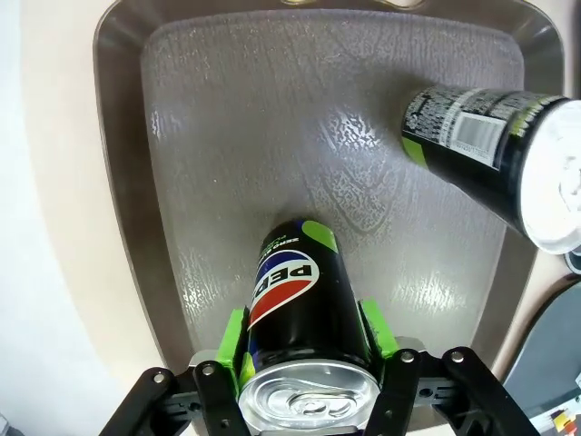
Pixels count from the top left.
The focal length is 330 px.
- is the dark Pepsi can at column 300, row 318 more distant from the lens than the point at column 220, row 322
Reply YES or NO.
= NO
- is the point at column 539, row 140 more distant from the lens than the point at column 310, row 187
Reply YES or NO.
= NO
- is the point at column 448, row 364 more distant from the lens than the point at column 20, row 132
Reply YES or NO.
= NO
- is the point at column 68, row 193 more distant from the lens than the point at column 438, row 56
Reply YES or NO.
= YES
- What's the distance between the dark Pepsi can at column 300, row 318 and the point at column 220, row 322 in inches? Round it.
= 6
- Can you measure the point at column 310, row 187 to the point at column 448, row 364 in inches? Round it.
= 5
